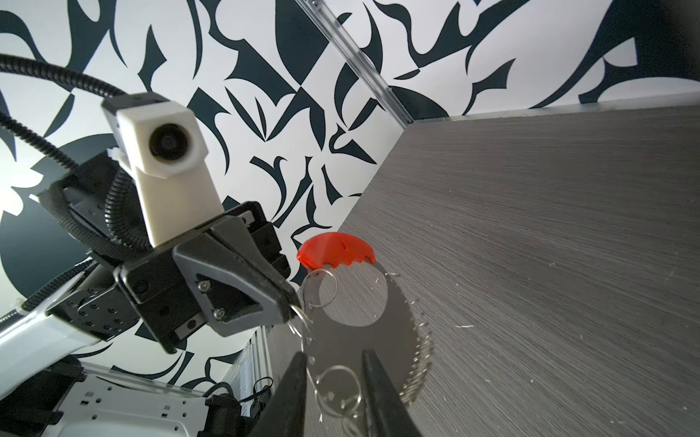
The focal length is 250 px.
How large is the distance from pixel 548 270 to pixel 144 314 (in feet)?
1.288

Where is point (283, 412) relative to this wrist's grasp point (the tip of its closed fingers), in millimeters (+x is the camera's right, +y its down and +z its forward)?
(-12, -3, -30)

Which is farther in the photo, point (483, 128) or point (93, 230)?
point (483, 128)

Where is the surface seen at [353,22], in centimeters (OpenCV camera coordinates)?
(4.6, -43.4, 56.7)

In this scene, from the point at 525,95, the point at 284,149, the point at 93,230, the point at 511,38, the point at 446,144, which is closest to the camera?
the point at 93,230

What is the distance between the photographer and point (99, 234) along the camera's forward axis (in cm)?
18.7

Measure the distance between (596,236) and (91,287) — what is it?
507 mm

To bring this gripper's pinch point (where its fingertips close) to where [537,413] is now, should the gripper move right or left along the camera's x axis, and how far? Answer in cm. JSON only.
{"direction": "right", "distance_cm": 20.1}

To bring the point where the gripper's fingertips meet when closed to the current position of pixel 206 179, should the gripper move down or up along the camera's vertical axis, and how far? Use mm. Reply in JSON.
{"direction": "up", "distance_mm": 78}

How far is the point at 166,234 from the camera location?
0.162 meters

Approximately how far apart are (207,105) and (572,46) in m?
0.669

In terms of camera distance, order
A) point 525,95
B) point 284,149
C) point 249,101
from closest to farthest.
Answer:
1. point 525,95
2. point 249,101
3. point 284,149

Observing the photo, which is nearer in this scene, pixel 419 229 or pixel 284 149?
pixel 419 229

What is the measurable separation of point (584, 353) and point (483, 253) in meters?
0.145

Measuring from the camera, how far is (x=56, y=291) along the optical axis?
0.780 ft

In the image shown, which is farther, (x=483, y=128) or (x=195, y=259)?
(x=483, y=128)

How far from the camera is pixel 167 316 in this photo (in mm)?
154

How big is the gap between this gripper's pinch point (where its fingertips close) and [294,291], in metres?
0.040

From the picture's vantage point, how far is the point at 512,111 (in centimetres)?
47.2

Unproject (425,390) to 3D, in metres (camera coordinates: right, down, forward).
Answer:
(0.122, 0.210, 0.324)

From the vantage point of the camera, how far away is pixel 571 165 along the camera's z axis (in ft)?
1.073

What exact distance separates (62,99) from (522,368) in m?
0.863

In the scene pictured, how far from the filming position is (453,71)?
497 mm

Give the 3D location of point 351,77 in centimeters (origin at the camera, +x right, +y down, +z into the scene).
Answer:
(4.8, -37.6, 67.8)

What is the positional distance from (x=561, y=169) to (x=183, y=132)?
443 mm

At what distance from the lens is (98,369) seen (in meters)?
0.375

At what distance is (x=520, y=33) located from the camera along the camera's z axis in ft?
1.193
